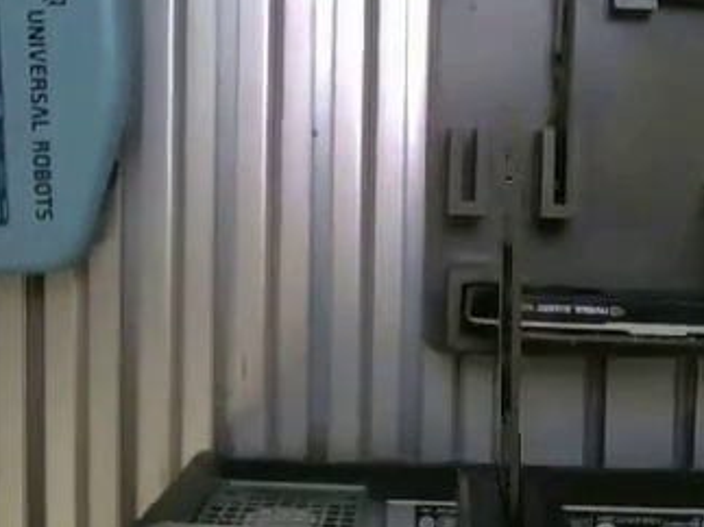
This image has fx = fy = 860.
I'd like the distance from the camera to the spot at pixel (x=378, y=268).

about 36.5 cm

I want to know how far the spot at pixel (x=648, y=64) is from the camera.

about 34.2 cm

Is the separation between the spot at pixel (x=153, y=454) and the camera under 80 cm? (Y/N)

Y

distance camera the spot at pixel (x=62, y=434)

about 38.1 cm

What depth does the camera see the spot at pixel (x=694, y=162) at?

about 34.4 cm

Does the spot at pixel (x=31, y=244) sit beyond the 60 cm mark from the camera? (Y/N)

N

